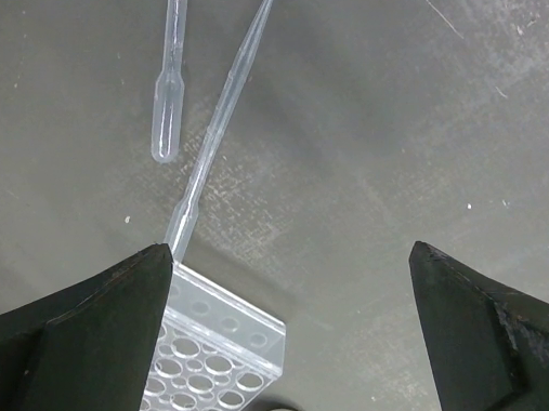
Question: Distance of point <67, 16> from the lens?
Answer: Roughly 17.4 centimeters.

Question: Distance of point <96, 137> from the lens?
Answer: Roughly 19.8 centimeters.

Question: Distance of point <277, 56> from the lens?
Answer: Roughly 17.4 centimeters.

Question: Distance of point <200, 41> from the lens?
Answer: Roughly 17.4 centimeters.

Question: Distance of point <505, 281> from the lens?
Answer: Roughly 21.7 centimeters.

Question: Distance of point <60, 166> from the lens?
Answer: Roughly 20.7 centimeters.

